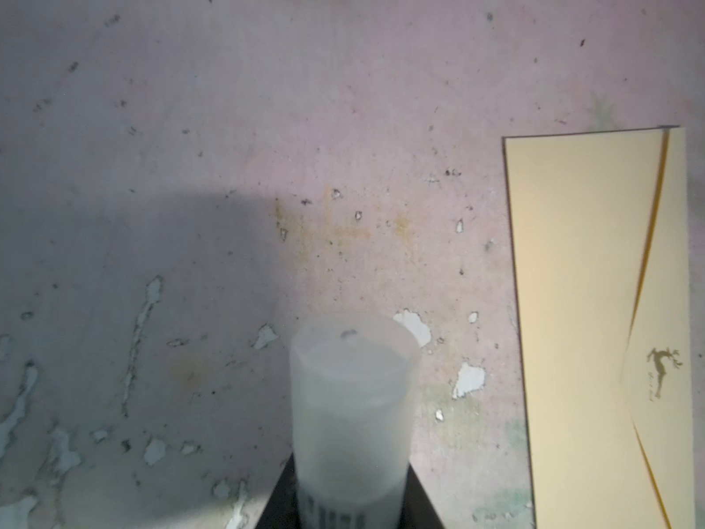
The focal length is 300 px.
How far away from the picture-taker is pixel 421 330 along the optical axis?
118mm

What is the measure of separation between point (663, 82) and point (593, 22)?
5.0 cm

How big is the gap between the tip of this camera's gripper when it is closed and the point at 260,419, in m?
0.032

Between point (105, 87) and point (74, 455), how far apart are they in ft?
0.344

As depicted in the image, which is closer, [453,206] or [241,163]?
[241,163]

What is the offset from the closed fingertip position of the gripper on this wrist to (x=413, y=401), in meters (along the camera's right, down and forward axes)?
(0.027, -0.007, 0.025)

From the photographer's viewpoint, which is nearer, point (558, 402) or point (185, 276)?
point (185, 276)

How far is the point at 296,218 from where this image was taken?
0.346 feet

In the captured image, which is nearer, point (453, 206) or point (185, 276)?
point (185, 276)

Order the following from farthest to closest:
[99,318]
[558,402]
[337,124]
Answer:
[558,402] → [337,124] → [99,318]

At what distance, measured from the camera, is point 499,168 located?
5.10 inches

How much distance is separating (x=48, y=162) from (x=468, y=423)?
0.558 ft

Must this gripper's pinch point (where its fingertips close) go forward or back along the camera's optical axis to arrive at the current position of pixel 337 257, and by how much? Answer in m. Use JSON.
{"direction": "forward", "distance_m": 0.020}

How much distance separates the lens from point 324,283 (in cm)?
10.8

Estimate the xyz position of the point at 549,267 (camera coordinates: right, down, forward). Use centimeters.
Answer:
(8.9, 0.2, 13.6)

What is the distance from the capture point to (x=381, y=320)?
113 mm

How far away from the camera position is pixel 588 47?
0.143 m

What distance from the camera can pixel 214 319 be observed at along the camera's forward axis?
9.7 cm

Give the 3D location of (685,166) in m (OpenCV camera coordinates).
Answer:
(0.170, -0.046, 0.161)

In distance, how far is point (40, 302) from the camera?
0.276 feet

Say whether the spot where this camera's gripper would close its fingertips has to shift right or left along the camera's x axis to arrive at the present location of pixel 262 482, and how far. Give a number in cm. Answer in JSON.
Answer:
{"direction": "left", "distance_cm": 2.9}

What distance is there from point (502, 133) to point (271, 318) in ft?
0.384

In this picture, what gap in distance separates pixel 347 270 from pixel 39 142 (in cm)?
9.8

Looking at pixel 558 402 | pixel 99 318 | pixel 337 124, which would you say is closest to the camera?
pixel 99 318

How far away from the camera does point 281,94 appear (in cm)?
10.5

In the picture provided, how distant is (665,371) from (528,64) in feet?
0.535

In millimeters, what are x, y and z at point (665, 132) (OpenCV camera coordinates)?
(155, -61, 157)
